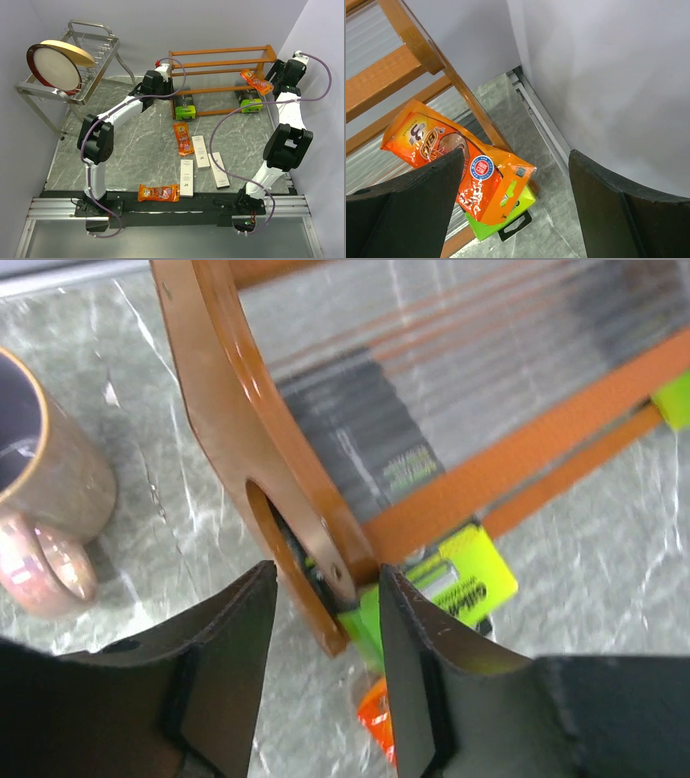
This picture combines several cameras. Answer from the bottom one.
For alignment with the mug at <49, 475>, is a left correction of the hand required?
yes
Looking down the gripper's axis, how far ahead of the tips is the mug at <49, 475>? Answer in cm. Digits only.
5.1
